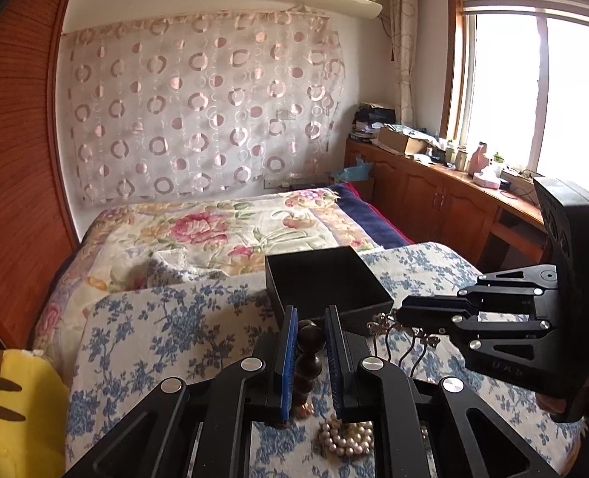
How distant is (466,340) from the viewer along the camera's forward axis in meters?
0.127

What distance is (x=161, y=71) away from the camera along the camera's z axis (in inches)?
56.88

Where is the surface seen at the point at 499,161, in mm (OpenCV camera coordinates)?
(1277, -510, 1224)

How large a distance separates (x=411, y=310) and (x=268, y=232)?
978mm

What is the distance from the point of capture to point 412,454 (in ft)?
0.130

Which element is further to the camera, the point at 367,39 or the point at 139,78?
the point at 367,39

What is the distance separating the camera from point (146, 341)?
0.904 feet

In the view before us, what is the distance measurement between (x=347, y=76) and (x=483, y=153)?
1324 millimetres

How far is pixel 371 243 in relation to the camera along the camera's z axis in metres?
1.066

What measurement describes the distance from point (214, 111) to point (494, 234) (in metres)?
2.018

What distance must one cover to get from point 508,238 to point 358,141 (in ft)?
4.959

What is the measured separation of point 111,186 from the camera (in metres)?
1.686

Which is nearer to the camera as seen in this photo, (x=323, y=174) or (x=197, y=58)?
(x=197, y=58)

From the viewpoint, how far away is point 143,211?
3.964ft

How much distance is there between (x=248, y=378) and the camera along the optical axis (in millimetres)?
71

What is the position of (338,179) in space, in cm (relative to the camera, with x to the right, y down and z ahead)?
(33.3, -46.4, 197.0)

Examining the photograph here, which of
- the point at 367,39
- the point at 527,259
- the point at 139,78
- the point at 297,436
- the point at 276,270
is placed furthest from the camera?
the point at 367,39

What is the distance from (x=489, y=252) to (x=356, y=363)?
1.559 meters

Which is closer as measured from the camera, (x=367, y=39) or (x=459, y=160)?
(x=459, y=160)

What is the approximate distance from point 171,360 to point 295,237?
2.790 feet

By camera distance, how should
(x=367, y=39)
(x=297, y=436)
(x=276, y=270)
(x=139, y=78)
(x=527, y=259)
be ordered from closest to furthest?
(x=297, y=436) < (x=276, y=270) < (x=527, y=259) < (x=139, y=78) < (x=367, y=39)

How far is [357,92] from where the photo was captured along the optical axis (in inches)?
80.20

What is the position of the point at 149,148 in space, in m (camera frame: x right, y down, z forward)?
(-1.114, -0.692, 1.692)
